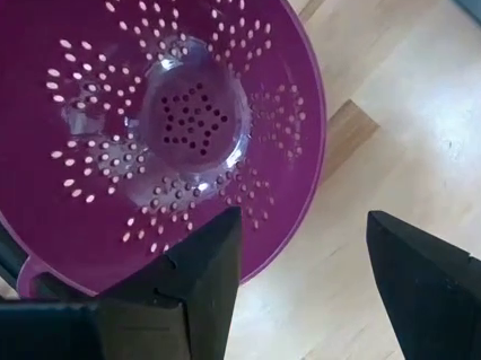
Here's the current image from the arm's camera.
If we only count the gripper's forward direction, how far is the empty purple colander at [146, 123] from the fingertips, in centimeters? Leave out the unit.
9.7
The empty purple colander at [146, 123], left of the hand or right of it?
left
